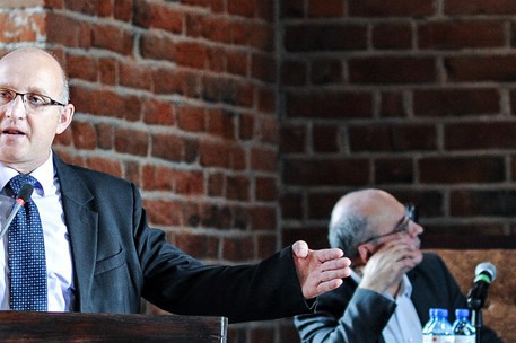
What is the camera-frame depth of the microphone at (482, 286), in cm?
795.7
